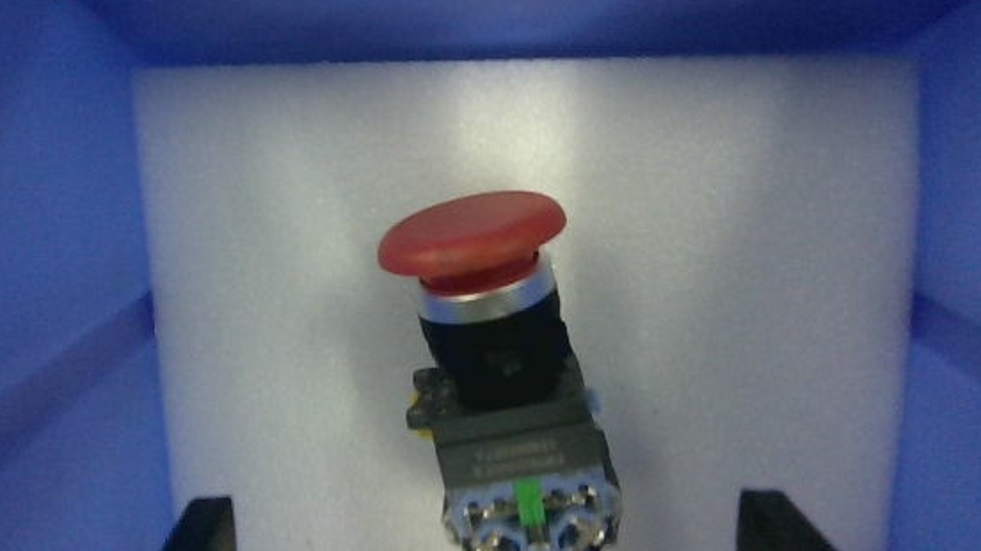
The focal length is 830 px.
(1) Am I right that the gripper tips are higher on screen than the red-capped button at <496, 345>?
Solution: no
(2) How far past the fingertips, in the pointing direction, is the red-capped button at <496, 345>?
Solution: 1.9 cm
